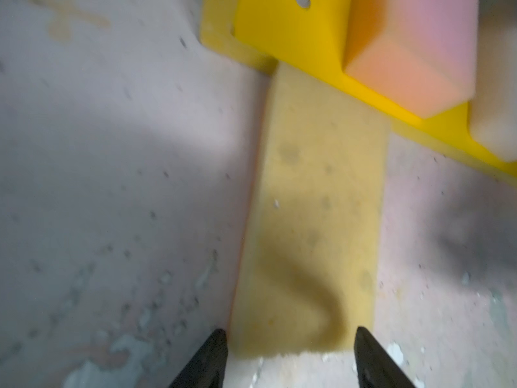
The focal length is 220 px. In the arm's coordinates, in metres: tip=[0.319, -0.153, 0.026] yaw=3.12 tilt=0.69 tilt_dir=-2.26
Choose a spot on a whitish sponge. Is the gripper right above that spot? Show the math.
Whitish sponge: pixel (511, 105)
Spot straight below the gripper: (270, 323)
Offset right in the image: about 0.163 m
Offset up in the image: about 0.125 m
Image right, in the arm's axes = (cos(yaw), sin(yaw)) = (cos(3.12), sin(3.12)) = (-1.000, 0.022)
Image up, in the arm's axes = (-sin(yaw), cos(yaw)) = (-0.022, -1.000)
Move = offset right * image right + offset up * image up = 0.163 * (-1.000, 0.022) + 0.125 * (-0.022, -1.000) = (-0.166, -0.121) m
New position = tip + move = (0.319, -0.153) + (-0.166, -0.121) = (0.153, -0.274) m
Length of the move = sqrt((-0.166)^2 + (-0.121)^2) = 0.205 m
Lined up (within 0.02 m)? 0.205 >= 0.02, so no
